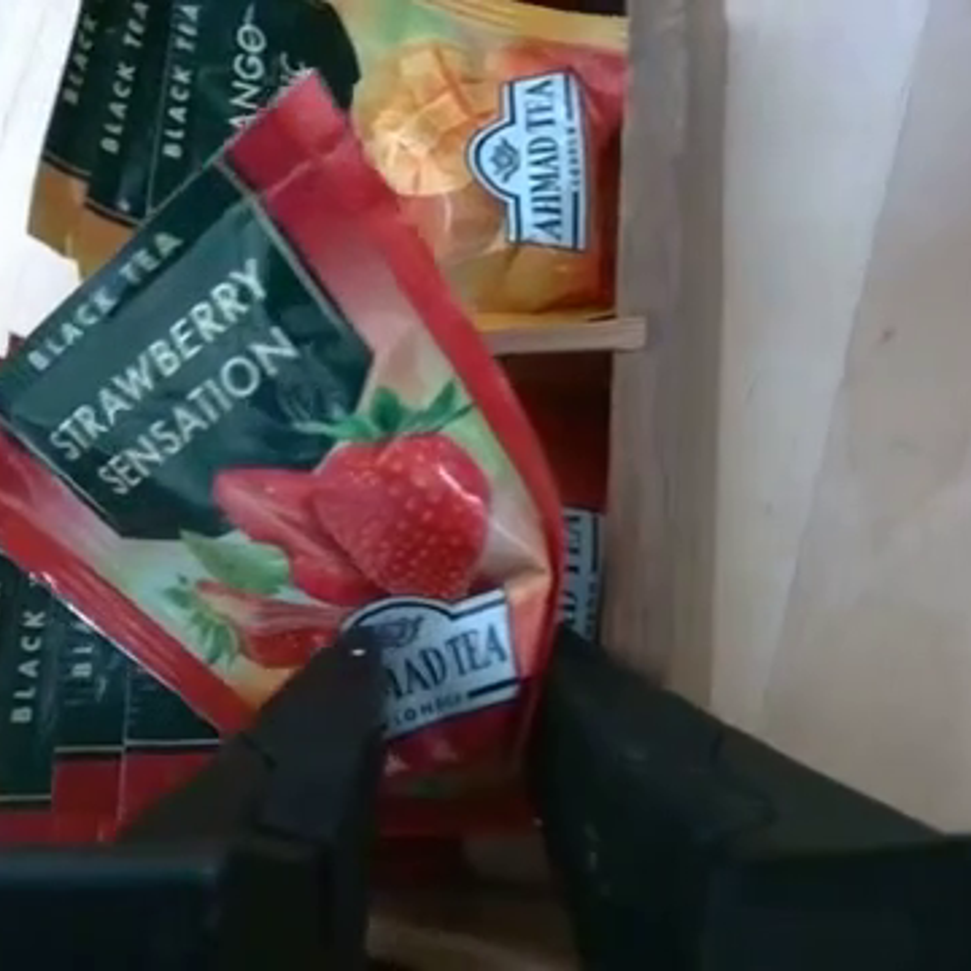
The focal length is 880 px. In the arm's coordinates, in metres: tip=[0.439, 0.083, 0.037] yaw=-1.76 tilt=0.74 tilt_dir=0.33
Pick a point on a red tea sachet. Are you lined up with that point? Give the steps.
Red tea sachet: at (241, 457)
Where the gripper would land if lowered straight down: (441, 645)
Offset right in the image ≈ -0.011 m
Offset up in the image ≈ 0.017 m
Image right, in the arm's axes = (cos(yaw), sin(yaw)) = (cos(-1.76), sin(-1.76)) = (-0.188, -0.982)
Image up, in the arm's axes = (-sin(yaw), cos(yaw)) = (0.982, -0.188)
Move = offset right × image right + offset up × image up = -0.011 × (-0.188, -0.982) + 0.017 × (0.982, -0.188) = (0.019, 0.008) m
New position = tip + move = (0.439, 0.083) + (0.019, 0.008) = (0.458, 0.091) m
Length of the move = √(0.019² + 0.008²) = 0.021 m
Lined up (within 0.02 m)? 0.021 ≥ 0.02, so no
